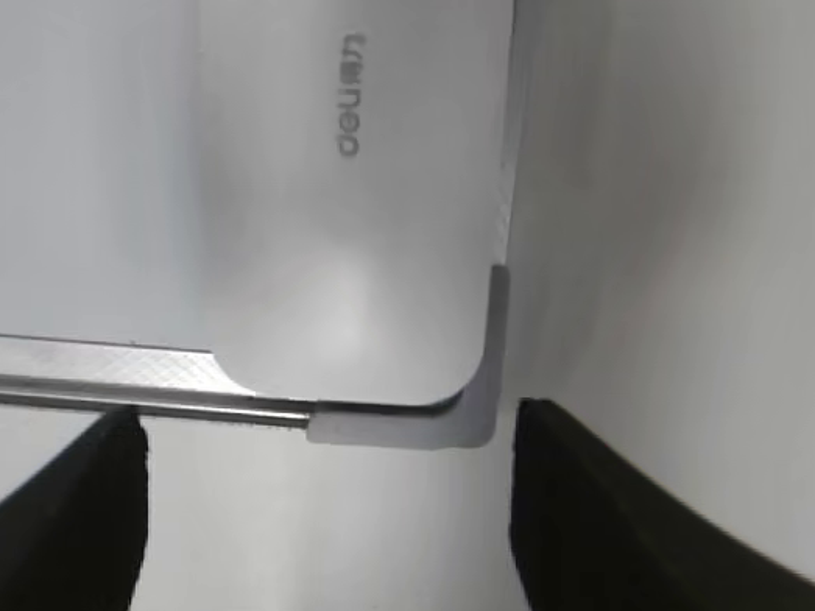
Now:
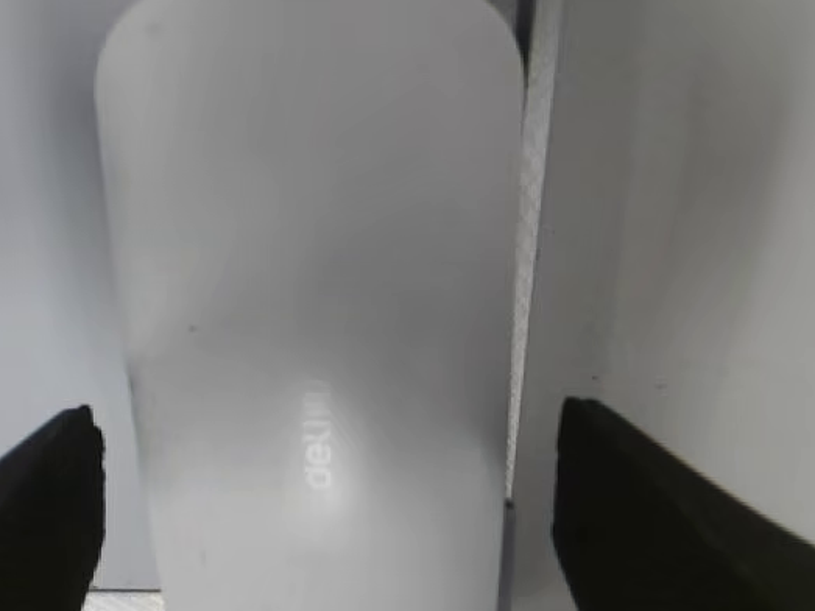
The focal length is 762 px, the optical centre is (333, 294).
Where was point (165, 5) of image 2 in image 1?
out of view
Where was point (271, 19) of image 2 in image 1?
out of view
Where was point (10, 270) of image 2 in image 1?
[96, 26]
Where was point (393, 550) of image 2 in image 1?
[403, 238]
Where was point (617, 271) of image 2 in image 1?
[607, 77]
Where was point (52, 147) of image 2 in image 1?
out of view
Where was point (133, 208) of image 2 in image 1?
out of view
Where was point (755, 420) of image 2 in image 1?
[726, 229]
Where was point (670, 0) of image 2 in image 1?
out of view
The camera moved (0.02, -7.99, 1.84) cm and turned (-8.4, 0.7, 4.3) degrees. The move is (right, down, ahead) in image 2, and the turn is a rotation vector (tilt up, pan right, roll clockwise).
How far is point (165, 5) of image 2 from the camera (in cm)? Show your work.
In image 1: out of view, so can't triangulate
Depth ≈ 11.0 cm
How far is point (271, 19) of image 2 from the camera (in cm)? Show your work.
In image 1: out of view, so can't triangulate
Depth ≈ 10.9 cm
